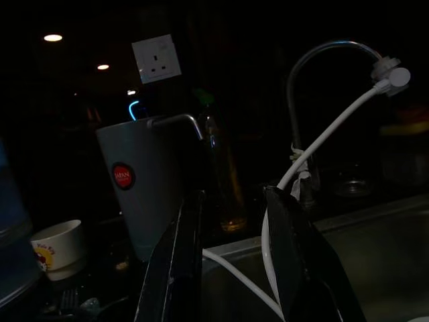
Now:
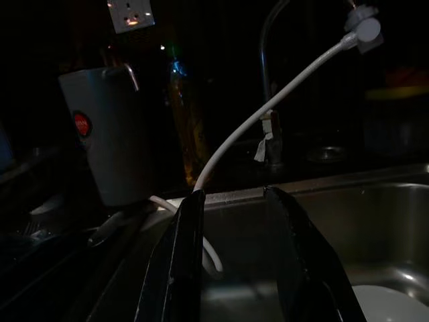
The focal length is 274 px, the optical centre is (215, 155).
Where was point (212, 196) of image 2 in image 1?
[254, 239]
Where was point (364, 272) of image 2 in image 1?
[412, 303]
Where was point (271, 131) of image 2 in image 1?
[307, 170]
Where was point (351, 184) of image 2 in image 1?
[387, 215]
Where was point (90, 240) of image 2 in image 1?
hidden
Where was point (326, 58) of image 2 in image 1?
[363, 102]
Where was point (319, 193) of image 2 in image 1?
[359, 226]
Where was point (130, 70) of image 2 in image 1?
[193, 120]
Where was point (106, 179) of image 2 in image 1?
[146, 232]
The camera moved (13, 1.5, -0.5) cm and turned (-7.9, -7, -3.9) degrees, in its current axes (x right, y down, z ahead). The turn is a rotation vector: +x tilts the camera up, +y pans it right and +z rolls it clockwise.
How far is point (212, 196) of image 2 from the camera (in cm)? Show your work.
In image 1: (254, 239)
Lens distortion: small
Corrected for the turn = (254, 239) rotated by (7.9, 7, 3.9) degrees = (283, 204)
Parallax in x = 283 - 212 = 71 px
Pixels from centre = 283 - 215 = 68 px
Depth = (focal length * move right - pixels from centre * move ahead) / parallax = (274 * 13 - 68 * (-0.5)) / 71 = (3562 - (-34)) / 71 = 3596 / 71 = 50.6 cm
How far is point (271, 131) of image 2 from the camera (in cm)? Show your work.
In image 1: (307, 170)
Lens distortion: small
Corrected for the turn = (307, 170) rotated by (7.9, 7, 3.9) degrees = (346, 140)
Parallax in x = 346 - 271 = 75 px
Pixels from centre = 346 - 215 = 131 px
Depth = (focal length * move right - pixels from centre * move ahead) / parallax = (274 * 13 - 131 * (-0.5)) / 75 = (3562 - (-65.5)) / 75 = 3627.5 / 75 = 48.4 cm
